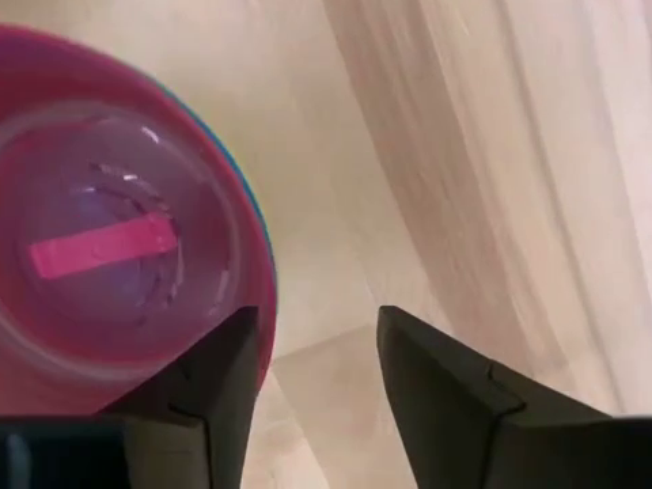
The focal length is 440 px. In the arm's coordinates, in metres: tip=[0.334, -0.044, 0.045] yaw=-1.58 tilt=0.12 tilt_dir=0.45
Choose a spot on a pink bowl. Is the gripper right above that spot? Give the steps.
Pink bowl: at (2, 326)
Where the gripper would land: (321, 260)
Error right in the image ≈ -0.106 m
Error up in the image ≈ -0.017 m
Image right, in the arm's axes = (cos(yaw), sin(yaw)) = (cos(-1.58), sin(-1.58)) = (-0.009, -1.000)
Image up, in the arm's axes = (-sin(yaw), cos(yaw)) = (1.000, -0.009)
Move = error right × image right + error up × image up = -0.106 × (-0.009, -1.000) + (-0.017) × (1.000, -0.009) = (-0.016, 0.106) m
Target = tip + move = (0.334, -0.044) + (-0.016, 0.106) = (0.318, 0.062) m
Length of the move = √((-0.016)² + 0.106²) = 0.107 m
Lined up (within 0.02 m)? 0.107 ≥ 0.02, so no
